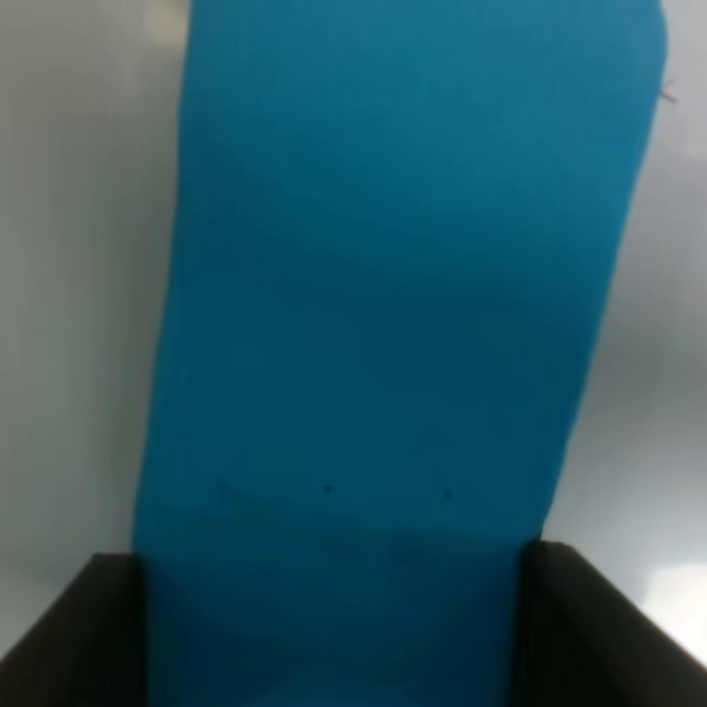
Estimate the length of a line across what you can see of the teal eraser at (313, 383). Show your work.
Actual span: about 4.9 cm
Opposite edges: (156, 366), (575, 413)
Span in the image = sqrt((575 - 156)^2 + (413 - 366)^2) = 422 px
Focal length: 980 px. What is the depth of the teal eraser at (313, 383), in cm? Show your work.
Distance from the camera = focal length * actual span / span in the image = 980 * 4.9 / 422 = 11.4 cm
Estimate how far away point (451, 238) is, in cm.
10.9
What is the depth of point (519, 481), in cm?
11.5
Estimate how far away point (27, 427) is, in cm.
12.3
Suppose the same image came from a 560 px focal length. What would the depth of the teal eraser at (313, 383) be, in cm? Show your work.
Distance from the camera = focal length * actual span / span in the image = 560 * 4.9 / 422 = 6.5 cm
